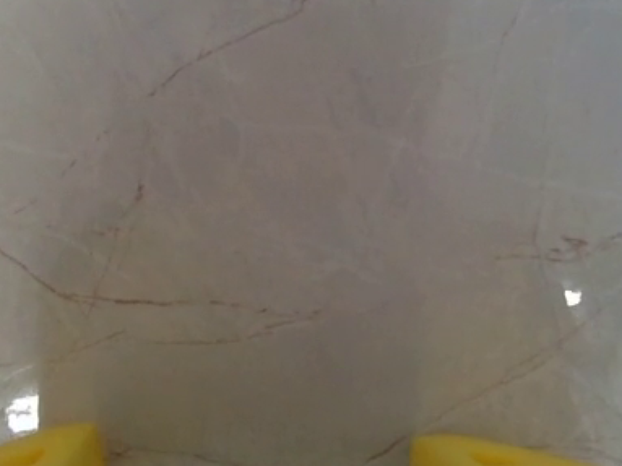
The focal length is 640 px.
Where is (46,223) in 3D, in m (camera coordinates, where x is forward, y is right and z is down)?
(0.079, -0.034, -0.001)

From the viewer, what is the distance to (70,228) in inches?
3.11

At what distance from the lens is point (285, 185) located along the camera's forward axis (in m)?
0.08

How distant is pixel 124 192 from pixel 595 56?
57 millimetres

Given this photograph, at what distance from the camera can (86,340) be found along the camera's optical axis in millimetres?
84

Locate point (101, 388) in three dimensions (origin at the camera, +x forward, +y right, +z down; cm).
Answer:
(8.6, -2.9, 2.1)

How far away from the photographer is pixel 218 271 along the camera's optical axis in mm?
81

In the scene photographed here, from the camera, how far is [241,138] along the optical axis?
0.08m

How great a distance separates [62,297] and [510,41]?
6.3cm

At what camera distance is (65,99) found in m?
0.07

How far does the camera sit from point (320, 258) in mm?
80

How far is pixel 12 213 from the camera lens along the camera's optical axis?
0.08 m

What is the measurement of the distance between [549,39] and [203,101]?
40 mm

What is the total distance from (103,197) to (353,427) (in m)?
0.04

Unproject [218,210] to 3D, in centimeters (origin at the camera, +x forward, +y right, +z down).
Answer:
(7.8, -1.2, -0.3)

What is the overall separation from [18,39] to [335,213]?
4.3 cm

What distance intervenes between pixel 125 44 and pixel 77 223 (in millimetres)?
23

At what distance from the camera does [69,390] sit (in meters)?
0.09
